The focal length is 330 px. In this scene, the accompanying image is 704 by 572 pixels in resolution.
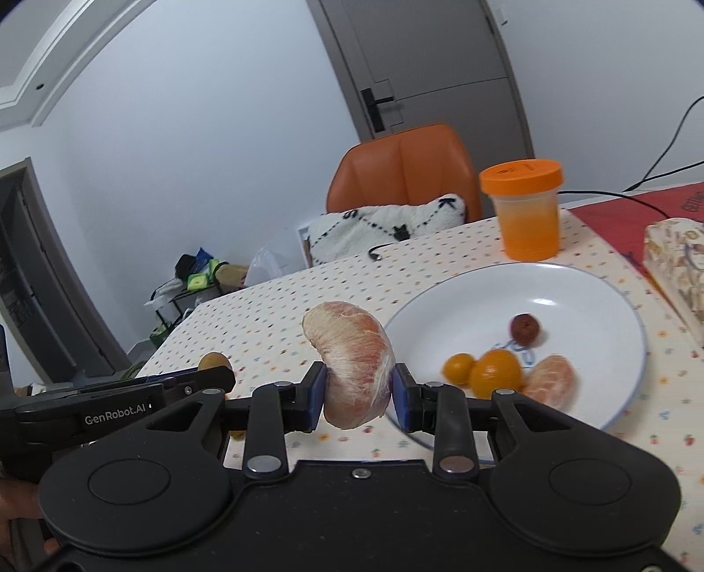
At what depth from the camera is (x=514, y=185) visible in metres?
0.31

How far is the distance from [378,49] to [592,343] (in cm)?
168.5

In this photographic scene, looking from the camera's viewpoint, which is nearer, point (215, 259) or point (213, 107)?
point (213, 107)

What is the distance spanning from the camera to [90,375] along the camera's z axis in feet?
7.97

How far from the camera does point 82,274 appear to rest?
6.615 feet

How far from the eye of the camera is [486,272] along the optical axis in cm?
30.2

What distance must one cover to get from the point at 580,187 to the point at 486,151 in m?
0.58

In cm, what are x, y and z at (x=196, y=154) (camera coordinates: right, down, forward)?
(-97.5, -80.7, 164.5)

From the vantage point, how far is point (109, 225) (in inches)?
74.36

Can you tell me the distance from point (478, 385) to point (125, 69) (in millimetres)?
2478

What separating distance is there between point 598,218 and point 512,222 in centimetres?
17.7

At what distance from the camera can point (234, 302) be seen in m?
0.57

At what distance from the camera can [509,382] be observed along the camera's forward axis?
19.1 cm

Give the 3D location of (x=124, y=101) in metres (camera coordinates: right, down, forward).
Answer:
(-1.544, -1.235, 1.450)

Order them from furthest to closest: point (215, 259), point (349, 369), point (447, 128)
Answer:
point (215, 259) → point (447, 128) → point (349, 369)

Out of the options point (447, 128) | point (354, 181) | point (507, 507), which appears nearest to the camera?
point (507, 507)

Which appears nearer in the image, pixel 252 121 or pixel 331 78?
pixel 331 78

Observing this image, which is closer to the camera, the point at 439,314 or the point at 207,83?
the point at 439,314

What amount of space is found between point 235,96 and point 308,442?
1.84m

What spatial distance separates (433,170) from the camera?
86.6 centimetres

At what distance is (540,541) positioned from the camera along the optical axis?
3.3 centimetres

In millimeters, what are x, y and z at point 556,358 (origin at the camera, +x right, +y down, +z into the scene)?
(136, 47, 198)

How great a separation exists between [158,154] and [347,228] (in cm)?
158.5
